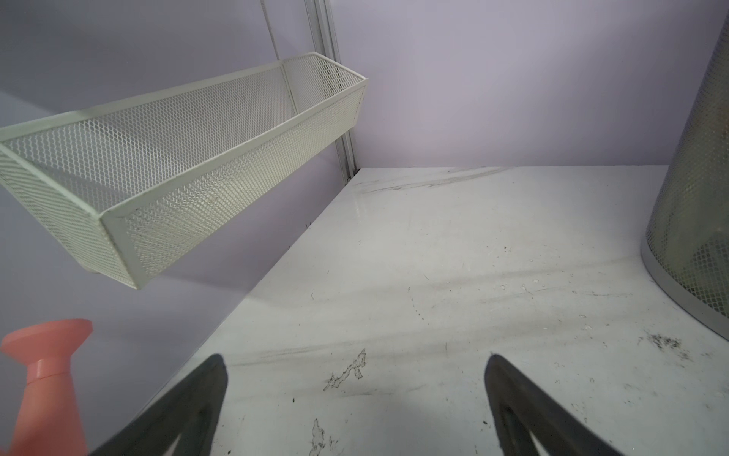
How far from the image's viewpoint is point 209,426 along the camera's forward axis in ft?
0.275

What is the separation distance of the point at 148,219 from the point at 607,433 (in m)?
0.309

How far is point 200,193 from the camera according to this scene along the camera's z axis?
0.561 ft

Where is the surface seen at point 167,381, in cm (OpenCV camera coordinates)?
(-21.0, 16.3, 28.3)

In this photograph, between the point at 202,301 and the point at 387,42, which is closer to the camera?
the point at 202,301

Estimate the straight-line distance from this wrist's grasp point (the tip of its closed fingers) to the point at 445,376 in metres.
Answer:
0.155

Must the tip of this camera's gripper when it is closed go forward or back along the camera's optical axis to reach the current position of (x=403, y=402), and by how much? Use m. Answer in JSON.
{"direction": "forward", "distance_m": 0.110}

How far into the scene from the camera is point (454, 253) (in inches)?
12.74

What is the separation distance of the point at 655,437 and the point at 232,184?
0.322m

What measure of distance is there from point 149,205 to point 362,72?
48.2 centimetres

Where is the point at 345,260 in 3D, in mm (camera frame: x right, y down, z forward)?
(-17, 47, 356)

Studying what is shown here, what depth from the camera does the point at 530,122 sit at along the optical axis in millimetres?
439

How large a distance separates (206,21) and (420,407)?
44.0 cm

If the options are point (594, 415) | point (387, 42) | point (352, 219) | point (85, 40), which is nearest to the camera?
point (594, 415)

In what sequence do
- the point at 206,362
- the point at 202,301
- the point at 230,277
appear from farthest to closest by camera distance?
the point at 230,277 → the point at 202,301 → the point at 206,362

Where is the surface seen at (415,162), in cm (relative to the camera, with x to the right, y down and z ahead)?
(12.9, -12.7, 56.8)

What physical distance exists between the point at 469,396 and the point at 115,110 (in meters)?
0.373

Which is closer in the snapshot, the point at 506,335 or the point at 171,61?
the point at 506,335

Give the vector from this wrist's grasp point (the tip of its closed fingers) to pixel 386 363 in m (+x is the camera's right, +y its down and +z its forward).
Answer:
(0.027, 0.067, 0.138)

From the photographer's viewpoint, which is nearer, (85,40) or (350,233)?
(85,40)

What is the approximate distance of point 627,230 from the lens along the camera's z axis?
0.293m

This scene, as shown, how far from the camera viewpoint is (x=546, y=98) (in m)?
0.413

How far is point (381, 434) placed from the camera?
0.191 metres

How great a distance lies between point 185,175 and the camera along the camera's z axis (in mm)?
153

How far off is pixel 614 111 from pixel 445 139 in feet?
0.814

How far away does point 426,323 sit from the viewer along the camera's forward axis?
10.05 inches

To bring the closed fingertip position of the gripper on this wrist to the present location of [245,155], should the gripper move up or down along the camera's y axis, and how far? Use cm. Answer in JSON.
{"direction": "up", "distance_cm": 9.9}
